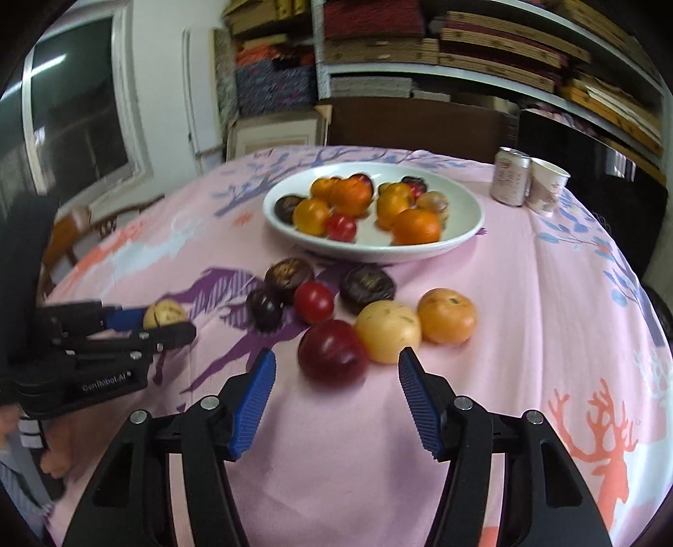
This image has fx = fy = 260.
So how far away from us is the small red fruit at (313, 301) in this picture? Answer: 17.4 centimeters
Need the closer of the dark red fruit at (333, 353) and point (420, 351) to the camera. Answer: the dark red fruit at (333, 353)
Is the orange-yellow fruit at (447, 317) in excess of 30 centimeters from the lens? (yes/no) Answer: no
